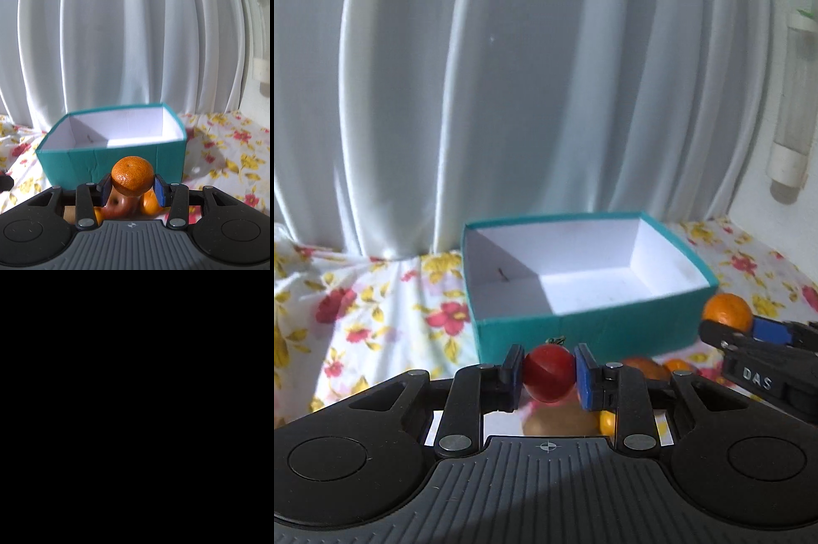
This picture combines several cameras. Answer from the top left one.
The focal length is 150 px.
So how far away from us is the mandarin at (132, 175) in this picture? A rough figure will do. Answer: 5 in
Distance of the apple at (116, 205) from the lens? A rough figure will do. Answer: 9 in
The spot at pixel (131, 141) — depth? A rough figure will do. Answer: 18 in
